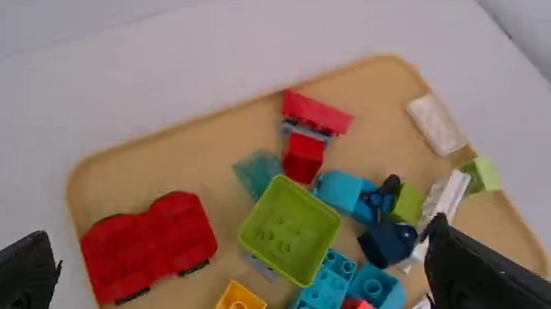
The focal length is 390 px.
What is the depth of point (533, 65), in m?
0.515
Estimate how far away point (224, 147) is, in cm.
36.7
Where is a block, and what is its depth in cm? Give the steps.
Pixel: (373, 286)
Edge pixels: (369, 303), (392, 277)
Span in the image = sqrt((392 - 369)^2 + (303 - 277)^2) = 35 px
Real span: about 2.8 cm
Depth = focal length * real span / span in the image = 390 * 2.8 / 35 = 31.2 cm
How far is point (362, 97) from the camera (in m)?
0.420
